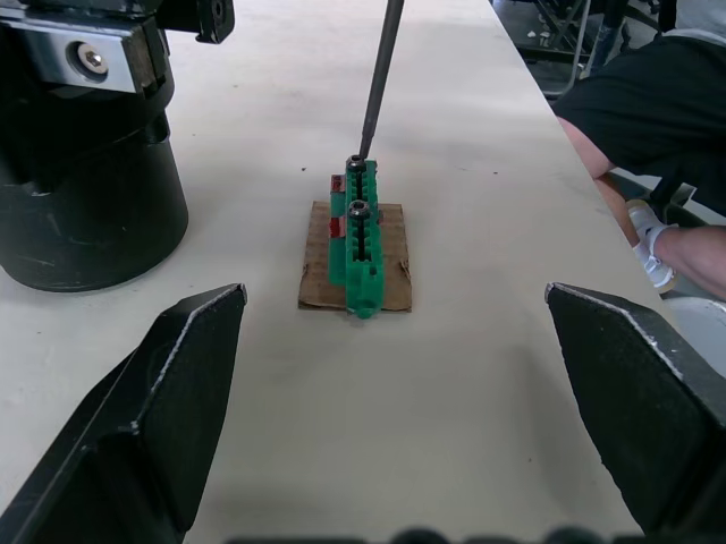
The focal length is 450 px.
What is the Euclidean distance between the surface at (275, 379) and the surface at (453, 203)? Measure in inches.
approximately 3.3 inches

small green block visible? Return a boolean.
true

